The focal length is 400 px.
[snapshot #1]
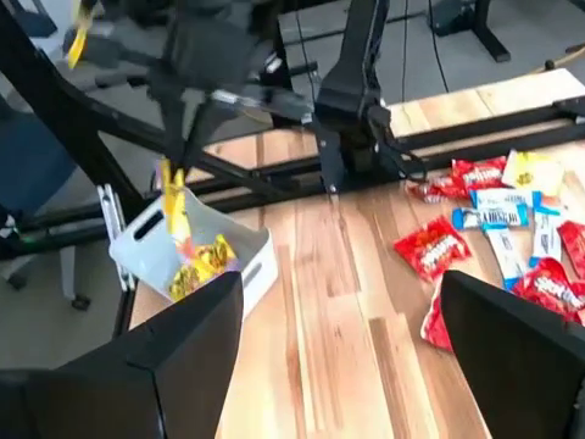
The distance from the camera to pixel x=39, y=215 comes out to 69.9 centimetres.
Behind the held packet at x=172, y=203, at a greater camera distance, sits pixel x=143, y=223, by 20.0 centimetres.
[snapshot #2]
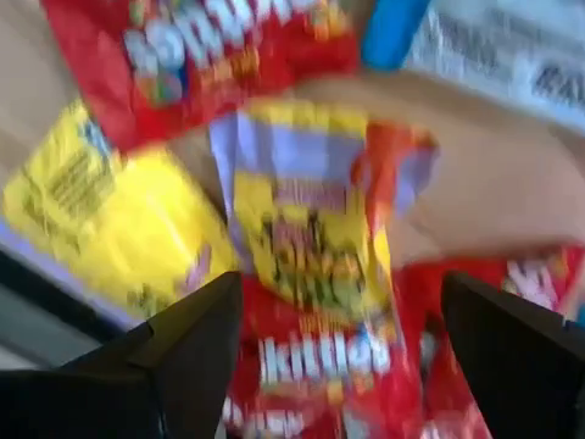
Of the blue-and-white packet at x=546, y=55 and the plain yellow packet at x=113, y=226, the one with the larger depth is the plain yellow packet.
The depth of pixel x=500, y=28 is 9.5 centimetres.
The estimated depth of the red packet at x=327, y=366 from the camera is 14.7 centimetres.
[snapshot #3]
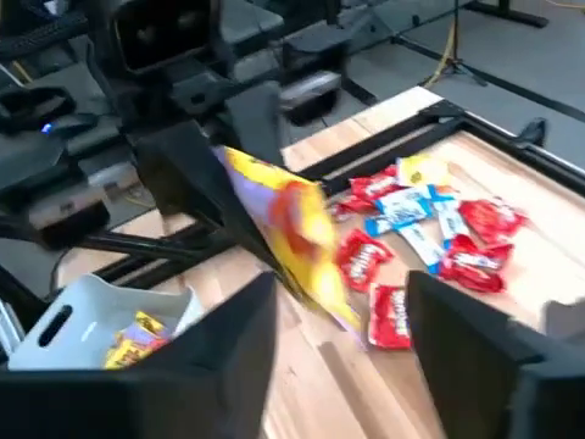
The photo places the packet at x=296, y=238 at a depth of 13.6 centimetres.
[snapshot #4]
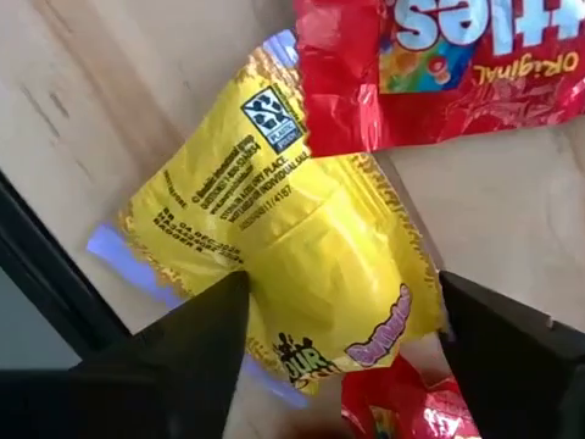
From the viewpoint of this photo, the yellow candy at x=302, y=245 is 8.5 centimetres away.
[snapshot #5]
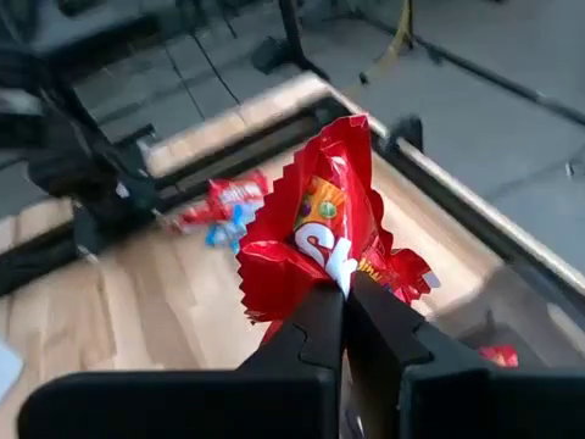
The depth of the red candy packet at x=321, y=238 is 10.0 centimetres.
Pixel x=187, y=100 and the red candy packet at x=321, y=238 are 265.9 centimetres apart.
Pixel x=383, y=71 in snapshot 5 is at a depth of 230.7 centimetres.
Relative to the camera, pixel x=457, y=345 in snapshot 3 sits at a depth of 7.5 centimetres.
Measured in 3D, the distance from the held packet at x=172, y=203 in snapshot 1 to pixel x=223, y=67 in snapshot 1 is 13.3 centimetres.
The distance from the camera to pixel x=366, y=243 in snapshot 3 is 53.9 centimetres.
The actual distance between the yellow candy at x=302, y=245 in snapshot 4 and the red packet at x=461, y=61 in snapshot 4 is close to 4.8 centimetres.
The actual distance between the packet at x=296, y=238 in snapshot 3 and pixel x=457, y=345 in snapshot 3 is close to 7.1 centimetres.
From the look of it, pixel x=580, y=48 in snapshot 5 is 201.5 centimetres from the camera.
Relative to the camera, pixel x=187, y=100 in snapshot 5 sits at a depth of 255.5 centimetres.
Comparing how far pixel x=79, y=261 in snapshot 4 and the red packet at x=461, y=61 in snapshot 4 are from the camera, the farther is pixel x=79, y=261 in snapshot 4.
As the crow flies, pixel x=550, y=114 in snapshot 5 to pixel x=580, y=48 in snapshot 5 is 60.8 centimetres.
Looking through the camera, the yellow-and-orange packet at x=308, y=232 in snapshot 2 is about 12.0 centimetres away.
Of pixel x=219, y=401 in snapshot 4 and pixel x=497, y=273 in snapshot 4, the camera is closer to pixel x=219, y=401 in snapshot 4.
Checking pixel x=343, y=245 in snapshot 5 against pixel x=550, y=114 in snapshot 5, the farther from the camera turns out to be pixel x=550, y=114 in snapshot 5.
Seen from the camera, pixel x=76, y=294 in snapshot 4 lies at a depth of 11.7 centimetres.
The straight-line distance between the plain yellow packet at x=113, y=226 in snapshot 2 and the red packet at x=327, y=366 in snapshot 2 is 9.1 centimetres.
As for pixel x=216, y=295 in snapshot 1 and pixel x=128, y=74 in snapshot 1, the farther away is pixel x=128, y=74 in snapshot 1.
